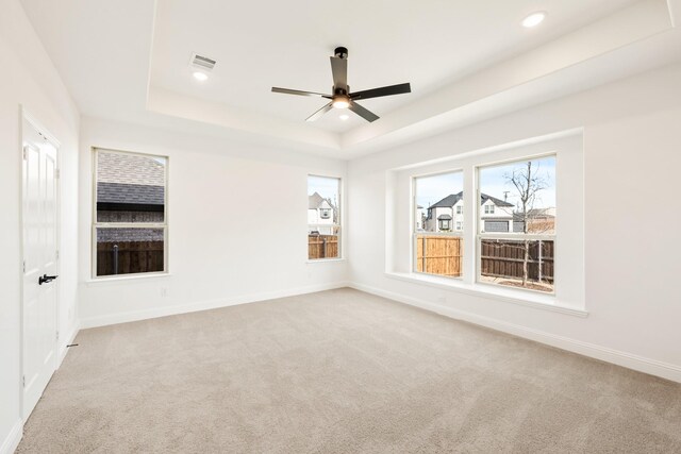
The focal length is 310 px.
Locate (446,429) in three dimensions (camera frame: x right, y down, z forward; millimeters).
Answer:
(697, 1330, 2045)

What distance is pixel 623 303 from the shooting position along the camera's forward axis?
9.74ft

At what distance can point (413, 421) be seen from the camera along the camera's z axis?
83.5 inches

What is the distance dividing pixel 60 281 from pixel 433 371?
3700mm

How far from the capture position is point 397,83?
3.71 meters

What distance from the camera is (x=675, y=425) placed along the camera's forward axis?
2078 millimetres

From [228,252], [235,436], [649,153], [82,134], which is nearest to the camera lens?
[235,436]

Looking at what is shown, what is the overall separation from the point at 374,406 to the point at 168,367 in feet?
6.47

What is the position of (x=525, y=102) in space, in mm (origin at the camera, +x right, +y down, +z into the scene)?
(2079, -1402, 3500)

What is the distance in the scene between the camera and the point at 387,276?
565cm

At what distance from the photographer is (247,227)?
17.3 ft

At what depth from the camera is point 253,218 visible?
5359 millimetres

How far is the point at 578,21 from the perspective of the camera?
258 centimetres

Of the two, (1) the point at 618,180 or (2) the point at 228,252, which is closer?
(1) the point at 618,180

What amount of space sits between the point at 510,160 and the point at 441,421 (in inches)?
131

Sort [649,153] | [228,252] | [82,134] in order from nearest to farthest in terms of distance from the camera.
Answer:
[649,153], [82,134], [228,252]

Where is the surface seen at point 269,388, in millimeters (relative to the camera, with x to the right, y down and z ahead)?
(-582, 1329, 2555)

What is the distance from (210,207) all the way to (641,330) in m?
5.39

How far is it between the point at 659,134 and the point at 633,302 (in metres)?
1.54

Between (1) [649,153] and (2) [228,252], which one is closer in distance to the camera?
(1) [649,153]

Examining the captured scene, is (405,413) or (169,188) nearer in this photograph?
(405,413)

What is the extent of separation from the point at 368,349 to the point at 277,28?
3.24 meters

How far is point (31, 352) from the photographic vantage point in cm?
221
